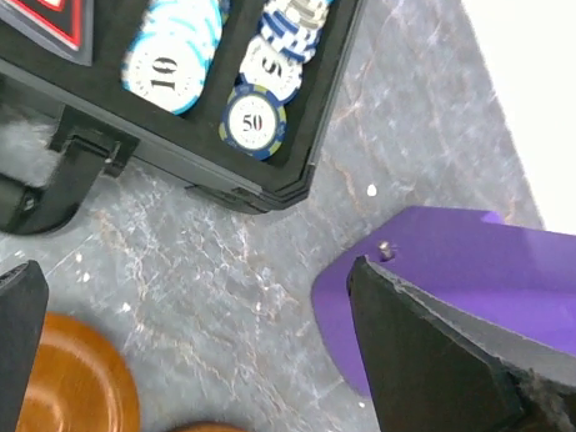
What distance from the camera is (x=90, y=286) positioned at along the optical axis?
0.859 ft

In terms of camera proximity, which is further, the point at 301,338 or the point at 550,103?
the point at 550,103

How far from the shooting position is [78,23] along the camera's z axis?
0.219 m

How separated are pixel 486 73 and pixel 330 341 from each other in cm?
24.6

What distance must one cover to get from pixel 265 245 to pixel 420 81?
17.3 centimetres

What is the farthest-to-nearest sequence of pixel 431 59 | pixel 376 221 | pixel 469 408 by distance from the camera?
pixel 431 59
pixel 376 221
pixel 469 408

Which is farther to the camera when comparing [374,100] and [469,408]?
[374,100]

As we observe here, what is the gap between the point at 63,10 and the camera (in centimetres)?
21.6

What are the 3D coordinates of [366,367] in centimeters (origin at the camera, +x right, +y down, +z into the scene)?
(1.9, 3.8, 14.1)

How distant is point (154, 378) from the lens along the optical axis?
0.276 metres

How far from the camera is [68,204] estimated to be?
0.235 m

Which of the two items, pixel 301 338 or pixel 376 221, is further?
pixel 376 221

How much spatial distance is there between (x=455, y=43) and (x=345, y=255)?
0.632ft

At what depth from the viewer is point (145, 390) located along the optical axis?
0.898ft

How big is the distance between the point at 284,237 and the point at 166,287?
0.261 feet

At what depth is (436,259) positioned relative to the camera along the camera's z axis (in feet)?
0.979

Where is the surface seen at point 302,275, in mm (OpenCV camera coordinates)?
(8, 36, 332)

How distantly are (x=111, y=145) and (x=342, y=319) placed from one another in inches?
6.53

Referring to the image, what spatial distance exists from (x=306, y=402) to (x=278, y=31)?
0.211m

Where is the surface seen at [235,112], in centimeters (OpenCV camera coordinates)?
(-2.7, -5.1, 26.7)

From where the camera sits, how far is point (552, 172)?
0.448 m

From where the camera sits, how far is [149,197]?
283 mm

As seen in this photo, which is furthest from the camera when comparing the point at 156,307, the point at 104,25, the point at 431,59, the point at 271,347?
the point at 431,59
